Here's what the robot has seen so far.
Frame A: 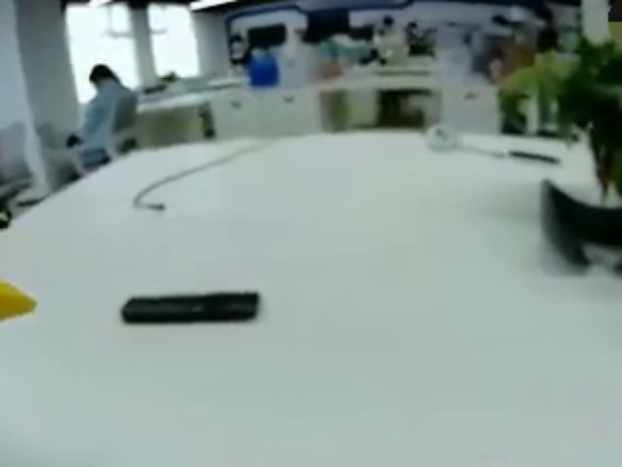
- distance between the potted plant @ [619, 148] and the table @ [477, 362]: 0.322 metres
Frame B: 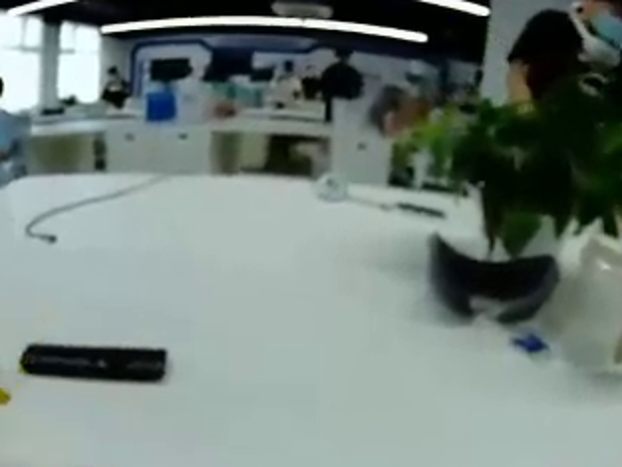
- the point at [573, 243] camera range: 0.834 metres
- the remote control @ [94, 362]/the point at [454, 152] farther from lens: the point at [454, 152]
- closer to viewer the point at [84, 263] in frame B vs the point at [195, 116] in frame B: the point at [84, 263] in frame B
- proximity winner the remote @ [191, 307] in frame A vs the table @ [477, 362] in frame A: the table
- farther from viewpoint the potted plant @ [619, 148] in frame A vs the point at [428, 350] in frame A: the potted plant @ [619, 148] in frame A
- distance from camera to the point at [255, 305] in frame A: 0.394 metres
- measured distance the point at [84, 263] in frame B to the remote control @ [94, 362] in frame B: 0.273 metres
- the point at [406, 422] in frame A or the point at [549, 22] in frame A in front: the point at [406, 422] in frame A
